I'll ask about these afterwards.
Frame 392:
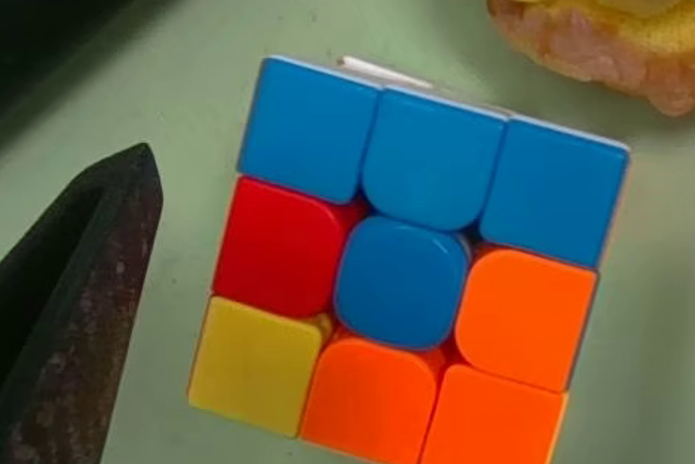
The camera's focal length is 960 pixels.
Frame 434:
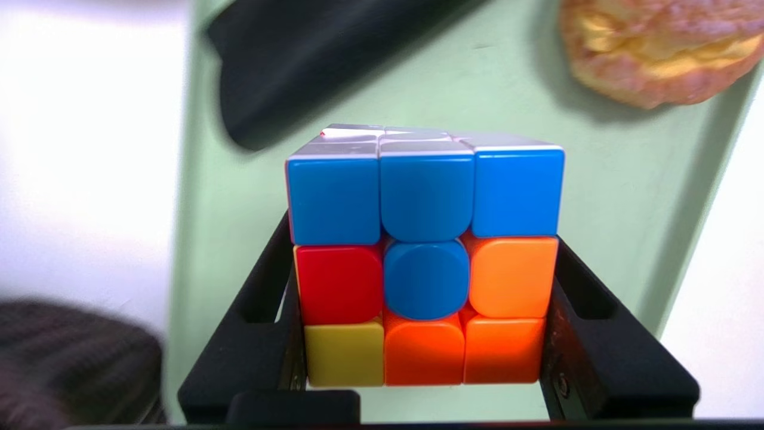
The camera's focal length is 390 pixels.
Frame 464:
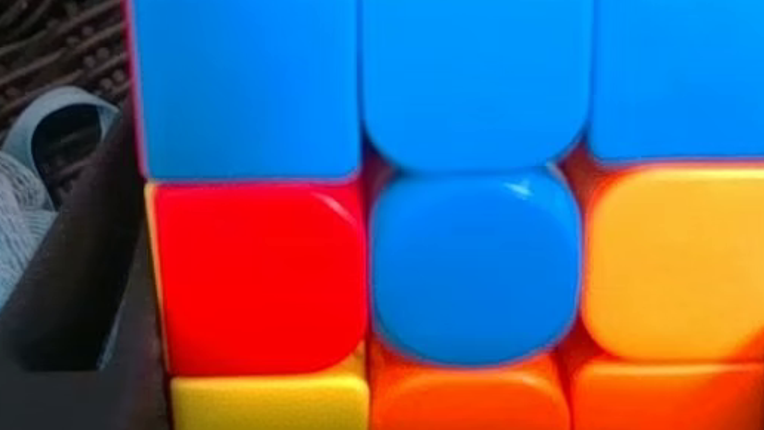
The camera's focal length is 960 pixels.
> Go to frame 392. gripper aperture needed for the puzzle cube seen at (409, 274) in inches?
2.2in.
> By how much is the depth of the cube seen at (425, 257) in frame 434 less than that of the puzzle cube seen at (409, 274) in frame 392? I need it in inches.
2.1in.
